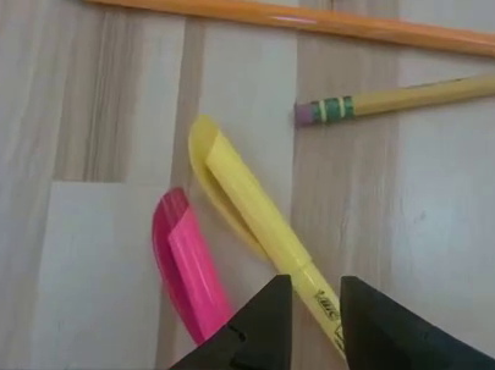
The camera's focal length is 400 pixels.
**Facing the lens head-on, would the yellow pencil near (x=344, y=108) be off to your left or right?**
Left

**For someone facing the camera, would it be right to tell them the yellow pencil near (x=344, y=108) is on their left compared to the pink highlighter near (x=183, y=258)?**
Yes

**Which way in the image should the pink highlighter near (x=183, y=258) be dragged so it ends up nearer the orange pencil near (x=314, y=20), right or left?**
Right

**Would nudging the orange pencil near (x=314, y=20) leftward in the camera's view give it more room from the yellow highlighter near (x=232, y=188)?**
No

